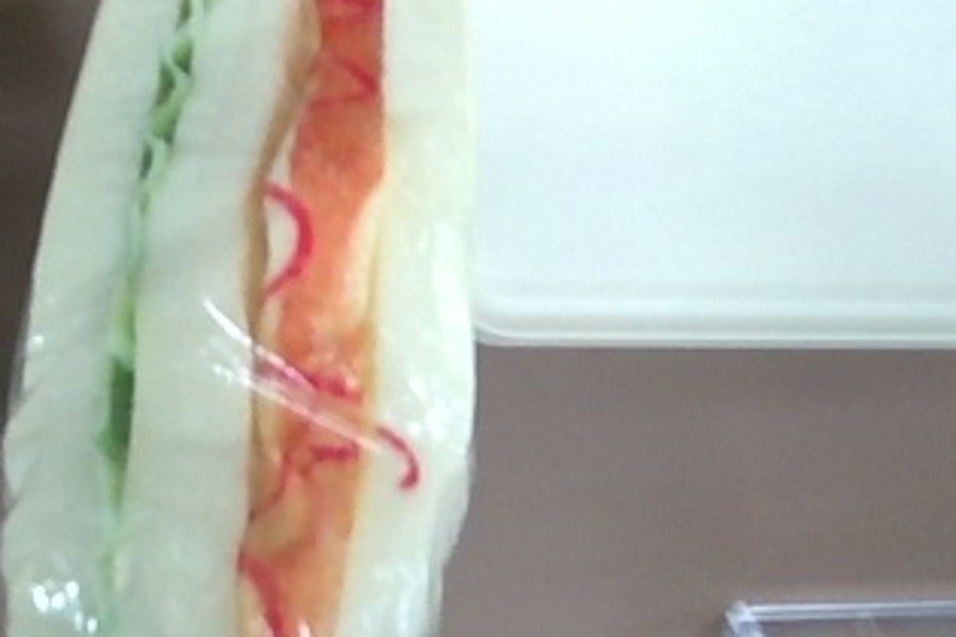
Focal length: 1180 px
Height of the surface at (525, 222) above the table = 0 millimetres
